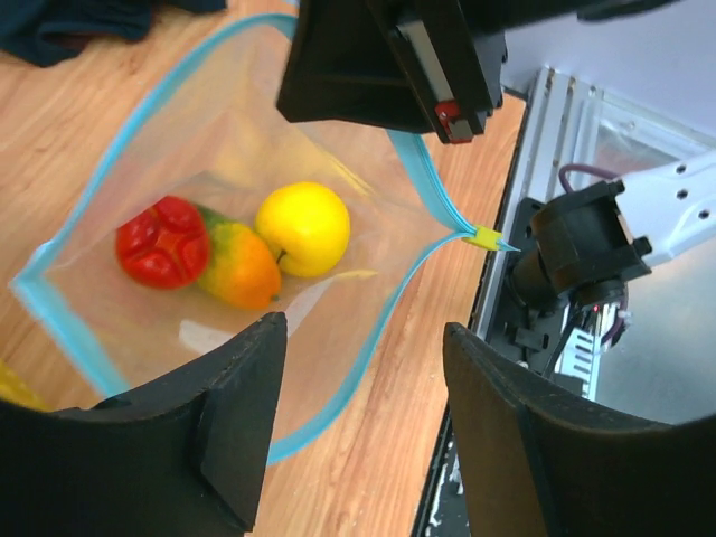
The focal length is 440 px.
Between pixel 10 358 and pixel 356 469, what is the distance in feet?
0.969

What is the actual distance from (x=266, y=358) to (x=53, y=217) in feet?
1.257

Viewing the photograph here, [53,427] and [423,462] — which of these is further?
[423,462]

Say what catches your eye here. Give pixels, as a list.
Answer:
- clear zip-top bag [224, 145]
- yellow lemon [302, 227]

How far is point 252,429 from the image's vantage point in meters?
0.107

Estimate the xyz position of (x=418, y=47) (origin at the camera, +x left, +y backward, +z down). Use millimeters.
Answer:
(-15, -121, -63)

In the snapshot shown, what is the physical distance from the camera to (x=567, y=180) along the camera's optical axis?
49.2 centimetres

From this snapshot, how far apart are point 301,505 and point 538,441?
334 millimetres

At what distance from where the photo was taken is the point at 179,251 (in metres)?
0.312

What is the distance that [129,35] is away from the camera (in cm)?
46.1

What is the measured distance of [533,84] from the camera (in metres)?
0.579

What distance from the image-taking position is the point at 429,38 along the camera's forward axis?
0.115m

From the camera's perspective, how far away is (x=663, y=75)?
53.4 centimetres

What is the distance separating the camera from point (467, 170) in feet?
1.612

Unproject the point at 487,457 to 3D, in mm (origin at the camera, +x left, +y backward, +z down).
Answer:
(-26, -91, 39)

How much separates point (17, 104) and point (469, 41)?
1.628ft

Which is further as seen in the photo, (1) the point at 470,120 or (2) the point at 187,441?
(1) the point at 470,120

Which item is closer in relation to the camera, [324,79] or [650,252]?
[324,79]
